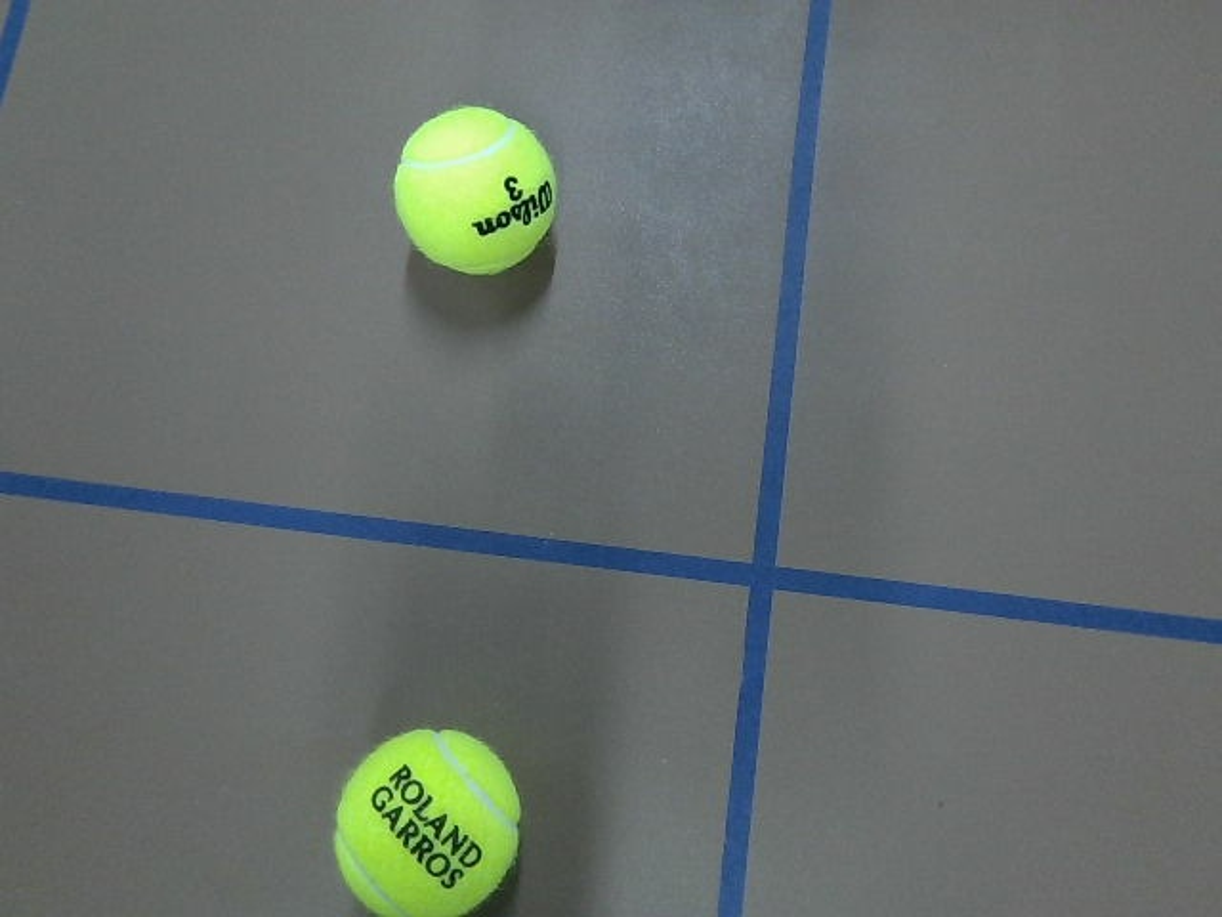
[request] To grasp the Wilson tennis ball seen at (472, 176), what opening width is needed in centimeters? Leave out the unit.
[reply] 6.7
